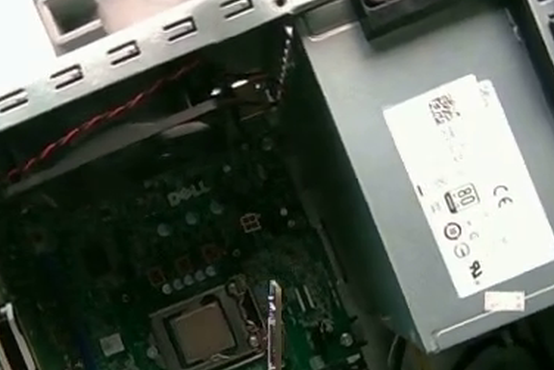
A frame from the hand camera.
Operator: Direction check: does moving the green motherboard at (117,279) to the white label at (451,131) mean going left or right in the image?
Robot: Right.
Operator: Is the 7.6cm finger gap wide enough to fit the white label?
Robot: Yep.
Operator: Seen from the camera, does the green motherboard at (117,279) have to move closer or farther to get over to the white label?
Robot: Closer.
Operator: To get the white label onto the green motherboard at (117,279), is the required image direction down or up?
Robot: Down.
